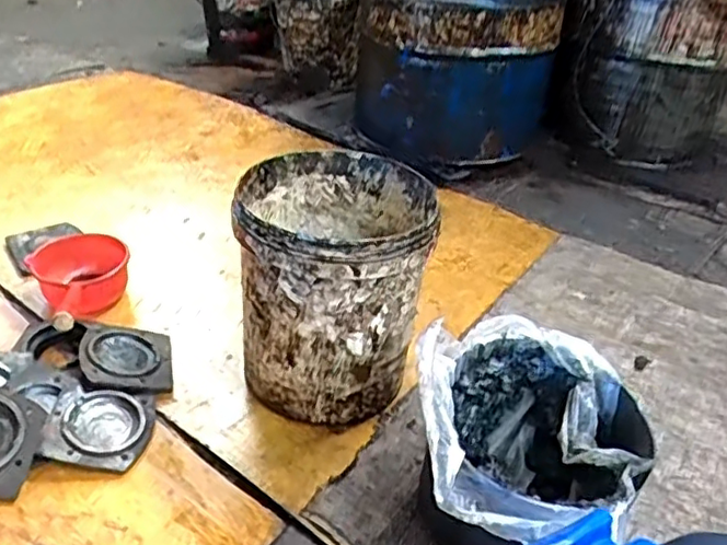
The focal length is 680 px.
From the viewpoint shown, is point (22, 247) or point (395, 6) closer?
point (22, 247)

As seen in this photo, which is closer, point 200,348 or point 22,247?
point 200,348

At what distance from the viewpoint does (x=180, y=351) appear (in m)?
1.092

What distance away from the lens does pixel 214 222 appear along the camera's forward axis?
1.393m

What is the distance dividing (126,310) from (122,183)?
0.473 meters

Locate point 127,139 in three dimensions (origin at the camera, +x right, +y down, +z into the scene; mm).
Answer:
(-613, -346, 1766)

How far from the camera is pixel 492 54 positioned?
1.351 meters

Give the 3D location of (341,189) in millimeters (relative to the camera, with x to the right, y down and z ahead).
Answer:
(-35, -129, 1059)

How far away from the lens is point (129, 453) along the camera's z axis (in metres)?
0.933

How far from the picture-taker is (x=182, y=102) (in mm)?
1923

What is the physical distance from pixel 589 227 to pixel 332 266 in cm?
83.3

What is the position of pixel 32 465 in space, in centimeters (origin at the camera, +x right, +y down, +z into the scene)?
(-44.0, 25.7, 90.2)

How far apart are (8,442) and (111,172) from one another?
0.853m

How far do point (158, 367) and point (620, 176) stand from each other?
38.93 inches

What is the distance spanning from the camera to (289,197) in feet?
3.443

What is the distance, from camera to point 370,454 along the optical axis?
37.09 inches

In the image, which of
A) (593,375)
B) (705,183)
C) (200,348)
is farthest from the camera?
(705,183)

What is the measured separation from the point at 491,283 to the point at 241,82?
46.18 inches

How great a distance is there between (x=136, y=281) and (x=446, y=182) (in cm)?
66.0

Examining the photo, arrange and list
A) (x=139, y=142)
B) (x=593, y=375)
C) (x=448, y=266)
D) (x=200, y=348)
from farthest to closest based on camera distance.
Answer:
(x=139, y=142)
(x=448, y=266)
(x=200, y=348)
(x=593, y=375)

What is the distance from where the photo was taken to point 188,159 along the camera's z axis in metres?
1.622

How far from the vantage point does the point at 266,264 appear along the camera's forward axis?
880mm

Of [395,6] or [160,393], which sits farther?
[395,6]
